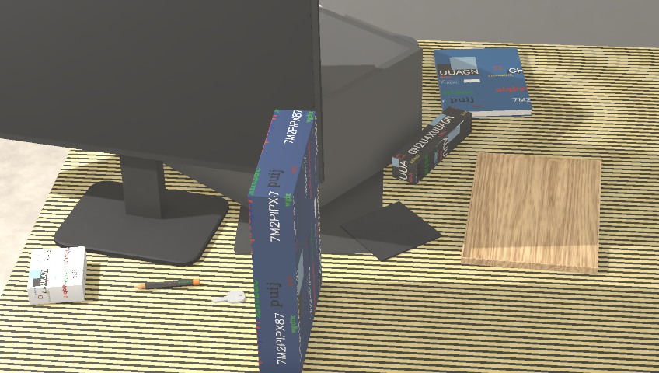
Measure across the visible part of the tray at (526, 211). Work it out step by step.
Real size ~ 18.7 cm
Edge pixels: (469, 207), (599, 217)
Apparent size = sqrt((599 - 469)**2 + (217 - 207)**2) = 130 px
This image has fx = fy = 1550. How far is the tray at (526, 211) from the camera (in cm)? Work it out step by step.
Depth = focal length * real size / apparent size = 1550 * 18.7 / 130 = 223.0 cm
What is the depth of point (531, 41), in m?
2.736
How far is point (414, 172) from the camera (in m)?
2.305
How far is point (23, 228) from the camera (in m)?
3.721
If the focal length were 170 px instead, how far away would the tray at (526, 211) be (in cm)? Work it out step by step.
Depth = focal length * real size / apparent size = 170 * 18.7 / 130 = 24.5 cm
